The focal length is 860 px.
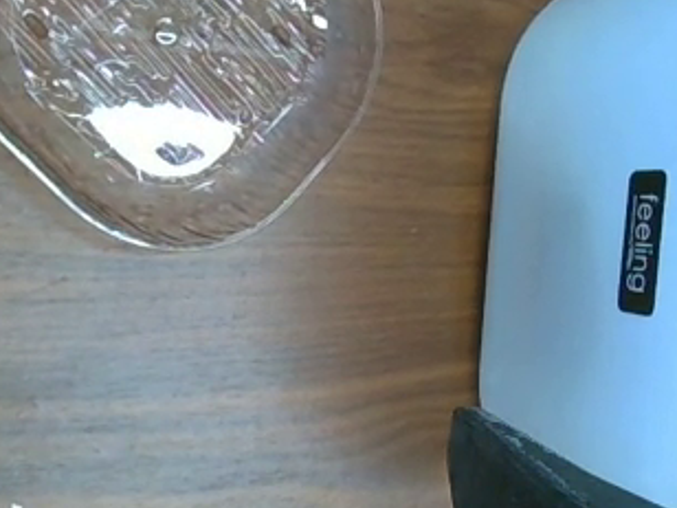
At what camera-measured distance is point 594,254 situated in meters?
0.302

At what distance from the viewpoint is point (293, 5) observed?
327 millimetres

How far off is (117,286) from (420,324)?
0.429 feet

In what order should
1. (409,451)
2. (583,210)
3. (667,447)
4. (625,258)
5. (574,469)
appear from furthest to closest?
1. (409,451)
2. (583,210)
3. (625,258)
4. (667,447)
5. (574,469)

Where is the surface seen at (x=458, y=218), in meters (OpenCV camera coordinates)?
(0.049, -0.015, 0.370)

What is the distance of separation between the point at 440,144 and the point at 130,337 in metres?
0.151

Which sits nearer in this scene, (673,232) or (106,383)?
(673,232)

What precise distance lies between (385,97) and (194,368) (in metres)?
0.132

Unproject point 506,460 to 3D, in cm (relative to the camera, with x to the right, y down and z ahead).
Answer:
(2.3, 2.8, 11.9)

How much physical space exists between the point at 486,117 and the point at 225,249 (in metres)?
0.130

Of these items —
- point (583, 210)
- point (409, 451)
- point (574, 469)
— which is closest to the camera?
point (574, 469)

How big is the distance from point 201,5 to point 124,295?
0.108 metres

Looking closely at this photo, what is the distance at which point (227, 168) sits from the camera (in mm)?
317

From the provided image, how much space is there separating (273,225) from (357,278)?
43mm

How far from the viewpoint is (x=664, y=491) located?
10.41 inches

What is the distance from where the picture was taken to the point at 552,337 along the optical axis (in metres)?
0.322

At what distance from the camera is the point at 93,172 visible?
292mm

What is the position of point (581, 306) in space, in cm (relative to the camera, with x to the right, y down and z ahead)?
(8.3, 1.9, 30.7)

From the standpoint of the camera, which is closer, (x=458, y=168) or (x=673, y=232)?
(x=673, y=232)

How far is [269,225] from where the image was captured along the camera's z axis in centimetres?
32.7

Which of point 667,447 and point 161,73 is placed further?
point 161,73

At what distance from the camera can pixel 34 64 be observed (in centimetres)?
28.1

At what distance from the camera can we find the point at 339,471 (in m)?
0.349
